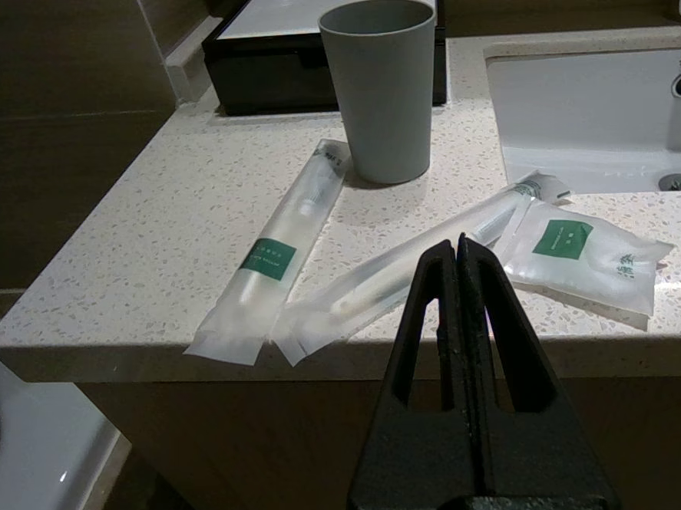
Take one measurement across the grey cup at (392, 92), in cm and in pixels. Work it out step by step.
Real size ≈ 6.5 cm
Edges: (335, 92), (432, 92)
Size in pixels = 432 − 335 = 97 px
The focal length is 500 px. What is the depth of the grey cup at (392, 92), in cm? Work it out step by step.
Distance = focal length × real size / size in pixels = 500 × 6.5 / 97 = 33.5 cm
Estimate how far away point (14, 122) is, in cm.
52.0
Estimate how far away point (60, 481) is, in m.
0.466
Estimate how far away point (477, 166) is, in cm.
38.6
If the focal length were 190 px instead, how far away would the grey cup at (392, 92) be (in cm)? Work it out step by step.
Distance = focal length × real size / size in pixels = 190 × 6.5 / 97 = 12.7 cm
